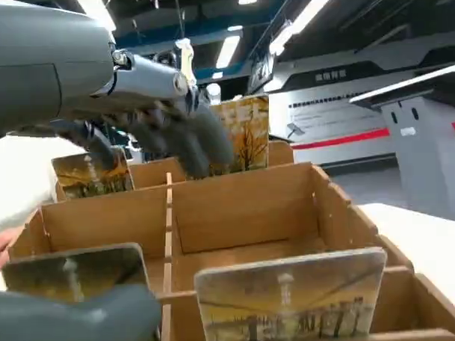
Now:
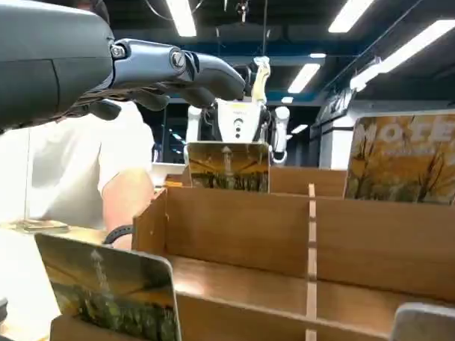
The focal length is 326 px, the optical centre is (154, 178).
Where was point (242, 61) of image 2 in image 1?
[165, 47]
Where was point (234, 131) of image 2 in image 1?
hidden
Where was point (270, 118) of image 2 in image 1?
[203, 97]
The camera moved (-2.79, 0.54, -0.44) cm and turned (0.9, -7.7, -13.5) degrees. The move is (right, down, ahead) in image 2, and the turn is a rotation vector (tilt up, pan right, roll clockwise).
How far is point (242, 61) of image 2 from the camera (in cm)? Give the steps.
Match in image 1: (165, 47)
Lens distortion: small
Corrected for the turn = (165, 47) rotated by (-0.9, 7.7, 13.5) degrees = (239, 62)
Parallax in x = 239 − 242 = -3 px, too small to triangulate
Depth by eye ≈ 418.8 cm
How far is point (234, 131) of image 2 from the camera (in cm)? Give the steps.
Match in image 1: hidden, so can't triangulate
Depth by eye ≈ 203.1 cm
